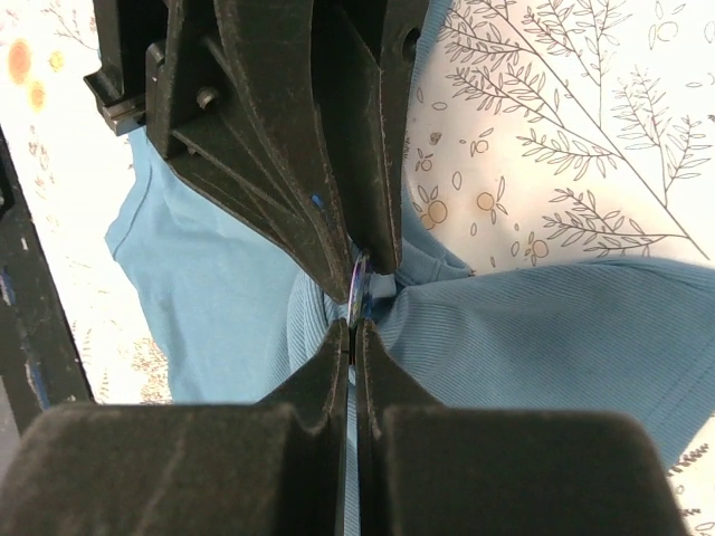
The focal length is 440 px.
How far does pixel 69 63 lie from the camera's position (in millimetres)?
348

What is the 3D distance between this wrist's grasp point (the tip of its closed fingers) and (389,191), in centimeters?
4.7

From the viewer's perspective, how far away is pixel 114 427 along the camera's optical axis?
1.31 inches

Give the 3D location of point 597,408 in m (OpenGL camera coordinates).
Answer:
(0.108, -0.061, -0.196)

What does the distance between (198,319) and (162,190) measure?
9.0 cm

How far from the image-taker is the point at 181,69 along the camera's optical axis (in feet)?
0.338

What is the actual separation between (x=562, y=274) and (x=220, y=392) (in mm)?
222

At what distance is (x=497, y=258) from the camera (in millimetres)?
211

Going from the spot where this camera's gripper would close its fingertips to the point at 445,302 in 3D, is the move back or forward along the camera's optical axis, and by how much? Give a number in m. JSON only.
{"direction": "forward", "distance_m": 0.050}

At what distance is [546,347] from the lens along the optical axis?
204 millimetres

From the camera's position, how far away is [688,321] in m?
0.179

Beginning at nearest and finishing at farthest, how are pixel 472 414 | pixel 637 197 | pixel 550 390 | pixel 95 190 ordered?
pixel 472 414
pixel 637 197
pixel 550 390
pixel 95 190

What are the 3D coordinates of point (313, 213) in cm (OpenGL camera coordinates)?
(-1.3, 1.7, -12.5)

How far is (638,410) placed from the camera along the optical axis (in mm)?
189

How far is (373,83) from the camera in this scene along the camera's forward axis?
11.7cm

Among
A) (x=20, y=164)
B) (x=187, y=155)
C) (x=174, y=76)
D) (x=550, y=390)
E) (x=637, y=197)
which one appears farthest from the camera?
(x=20, y=164)

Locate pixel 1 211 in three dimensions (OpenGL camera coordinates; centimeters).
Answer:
(-33.2, 5.7, -40.4)

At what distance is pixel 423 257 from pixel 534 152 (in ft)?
0.229

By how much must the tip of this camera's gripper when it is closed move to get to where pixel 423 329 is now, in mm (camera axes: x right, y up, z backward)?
(32, -7, -54)

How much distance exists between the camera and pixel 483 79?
209mm

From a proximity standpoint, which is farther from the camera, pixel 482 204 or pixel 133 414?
pixel 482 204

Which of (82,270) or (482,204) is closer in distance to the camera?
(482,204)

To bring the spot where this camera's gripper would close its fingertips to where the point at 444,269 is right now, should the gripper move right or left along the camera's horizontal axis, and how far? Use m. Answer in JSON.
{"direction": "right", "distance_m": 0.043}

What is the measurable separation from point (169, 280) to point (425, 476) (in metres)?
0.306

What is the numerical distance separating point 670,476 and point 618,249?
9.9 cm

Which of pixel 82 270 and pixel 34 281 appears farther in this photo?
pixel 34 281

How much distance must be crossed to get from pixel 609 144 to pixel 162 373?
31.7 centimetres
